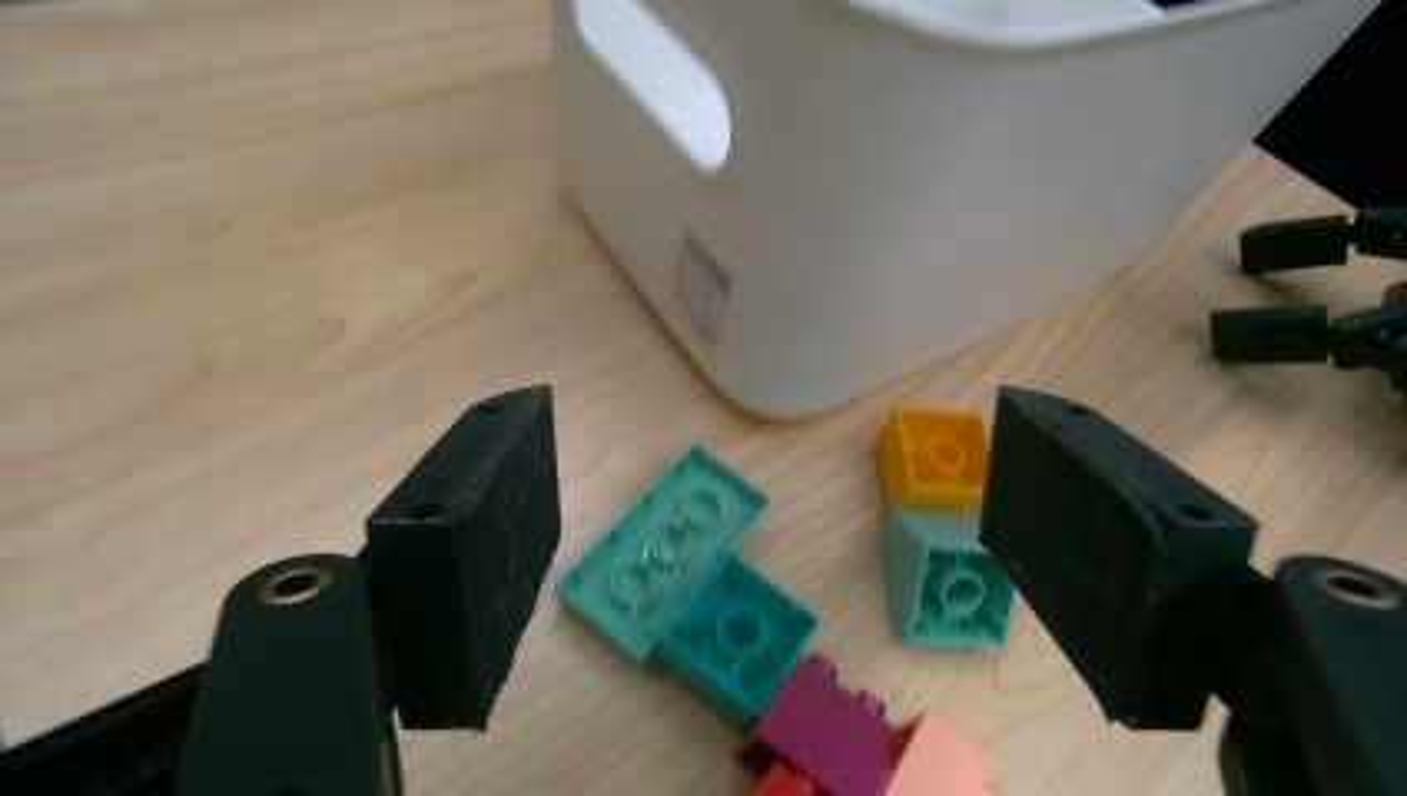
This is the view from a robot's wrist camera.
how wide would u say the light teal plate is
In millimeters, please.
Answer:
31 mm
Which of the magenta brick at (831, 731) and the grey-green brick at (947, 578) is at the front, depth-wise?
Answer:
the magenta brick
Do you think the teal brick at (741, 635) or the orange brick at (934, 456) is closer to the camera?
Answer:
the teal brick
